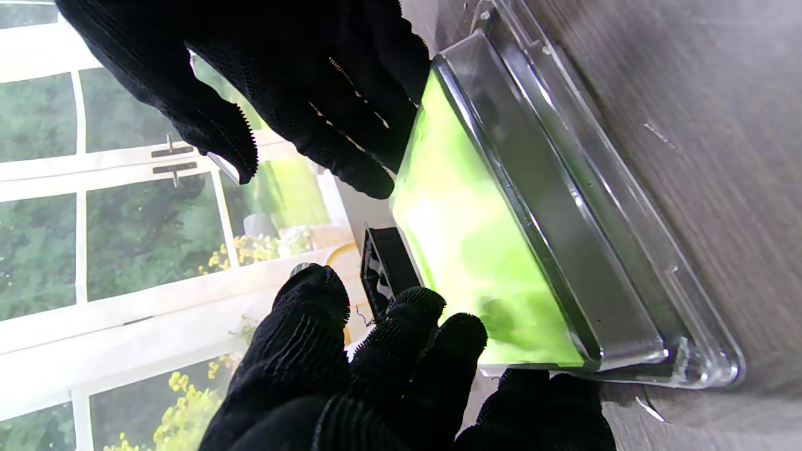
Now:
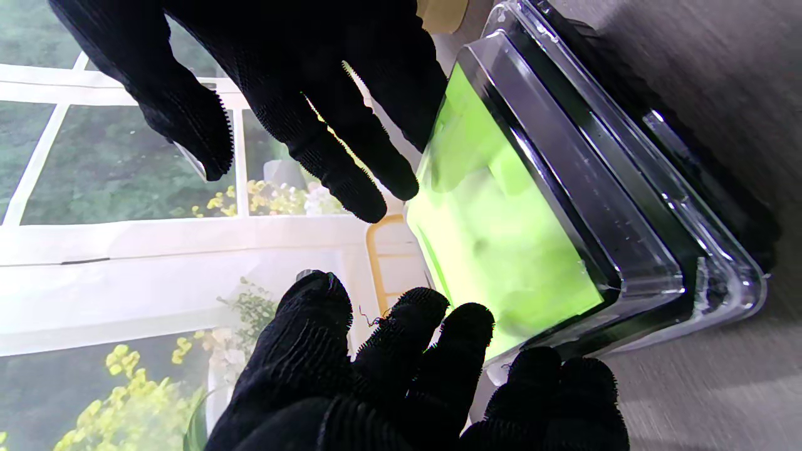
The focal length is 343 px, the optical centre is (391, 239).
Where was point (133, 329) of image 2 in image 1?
[179, 361]
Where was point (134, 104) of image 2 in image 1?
[135, 182]
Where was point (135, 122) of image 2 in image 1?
[139, 199]
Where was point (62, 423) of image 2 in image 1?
[153, 422]
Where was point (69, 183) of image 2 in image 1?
[109, 262]
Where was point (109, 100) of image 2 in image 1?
[114, 180]
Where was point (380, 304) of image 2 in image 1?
hidden
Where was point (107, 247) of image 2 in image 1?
[149, 308]
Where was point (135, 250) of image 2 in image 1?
[168, 307]
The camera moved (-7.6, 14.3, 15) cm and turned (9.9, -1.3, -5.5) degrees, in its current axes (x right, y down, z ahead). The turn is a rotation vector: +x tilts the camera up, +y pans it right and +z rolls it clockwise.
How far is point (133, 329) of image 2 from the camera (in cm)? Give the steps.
Same point in image 1: (179, 361)
Lens distortion: small
Without the rotation = (179, 361) rotated by (-9.9, 1.3, 5.5) degrees = (160, 408)
Parallax in y = 408 - 329 = 79 px
Pixels from centre = 408 - 239 = 169 px
Depth = (focal length · move down - pixels from centre · move ahead) / parallax = (343 · 14.3 - 169 · 15) / 79 = (4904.9 - 2535) / 79 = 2369.9 / 79 = 30.0 cm
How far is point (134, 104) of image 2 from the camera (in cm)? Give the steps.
Same point in image 1: (135, 182)
Lens distortion: small
Without the rotation = (135, 182) rotated by (-9.9, 1.3, 5.5) degrees = (155, 219)
Parallax in y = 219 - 104 = 115 px
Pixels from centre = 219 - 239 = -20 px
Depth = (focal length · move down - pixels from centre · move ahead) / parallax = (343 · 14.3 - (-20) · 15) / 115 = (4904.9 - (-300)) / 115 = 5204.9 / 115 = 45.3 cm
